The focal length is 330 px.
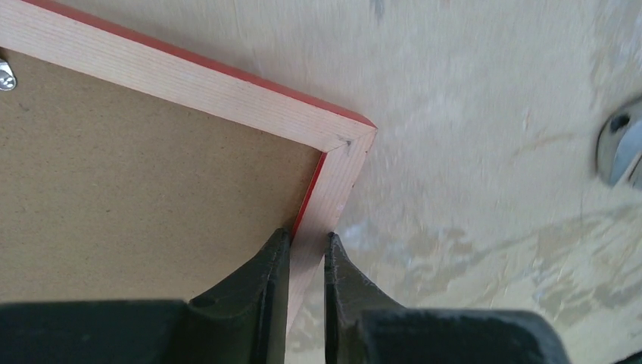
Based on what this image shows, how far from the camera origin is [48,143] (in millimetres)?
119

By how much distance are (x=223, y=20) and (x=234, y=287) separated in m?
0.095

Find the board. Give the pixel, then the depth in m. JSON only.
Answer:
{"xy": [137, 183], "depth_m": 0.131}

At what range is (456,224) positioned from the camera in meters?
0.178

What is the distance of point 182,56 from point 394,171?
0.102 meters

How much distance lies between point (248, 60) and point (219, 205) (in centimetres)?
6.2

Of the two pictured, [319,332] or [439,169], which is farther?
[319,332]

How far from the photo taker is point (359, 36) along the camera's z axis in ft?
0.423

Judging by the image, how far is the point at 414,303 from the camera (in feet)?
0.656

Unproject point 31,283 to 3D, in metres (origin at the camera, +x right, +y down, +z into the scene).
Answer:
(-0.131, 0.044, 0.143)

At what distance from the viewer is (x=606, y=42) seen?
14.6cm

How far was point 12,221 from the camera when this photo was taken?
5.11 inches

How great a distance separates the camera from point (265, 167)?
0.456 ft

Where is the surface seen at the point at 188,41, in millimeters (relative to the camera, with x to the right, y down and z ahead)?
(-52, -54, 121)

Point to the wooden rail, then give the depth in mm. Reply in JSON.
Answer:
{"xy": [228, 86], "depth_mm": 118}

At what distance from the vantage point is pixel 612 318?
24.1 cm

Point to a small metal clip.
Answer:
[7, 76]

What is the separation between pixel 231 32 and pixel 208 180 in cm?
5.9

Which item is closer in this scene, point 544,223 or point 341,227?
point 341,227

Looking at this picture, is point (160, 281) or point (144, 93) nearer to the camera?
point (144, 93)
